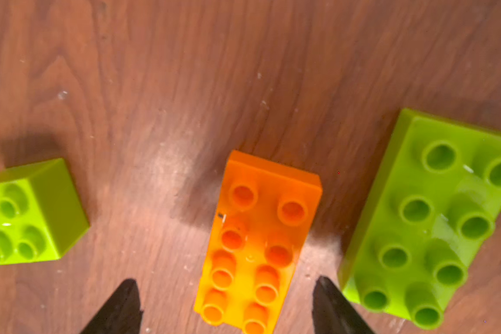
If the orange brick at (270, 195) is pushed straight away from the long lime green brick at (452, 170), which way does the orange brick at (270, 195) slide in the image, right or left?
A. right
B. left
B
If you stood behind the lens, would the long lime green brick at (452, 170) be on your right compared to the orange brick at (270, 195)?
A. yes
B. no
A
